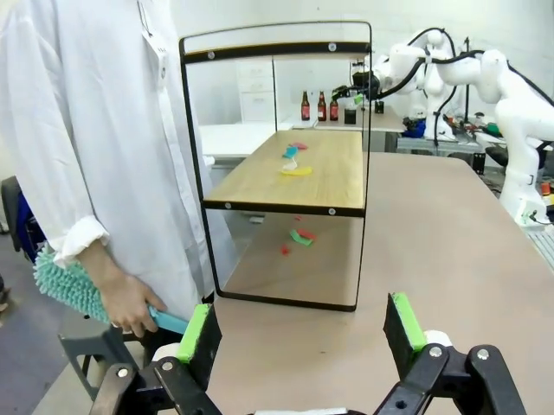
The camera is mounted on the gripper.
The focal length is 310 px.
The picture puts the fluffy teal duster located at (74, 286) at a depth of 49.5 cm.
Point (482, 207) sits 67.2 cm from the camera.
The camera sees point (327, 354) at a depth of 35.3 cm.
Along the camera's viewing axis, point (121, 136) is 46.0 cm out.
The real-world distance between point (273, 356) and the fluffy teal duster located at (74, 286) is approximately 40.9 cm.
In this photo, of point (525, 247) and point (273, 356), the one closer to the camera is point (273, 356).
The vector from point (525, 247) to point (115, 142) has a length of 79.7 cm.
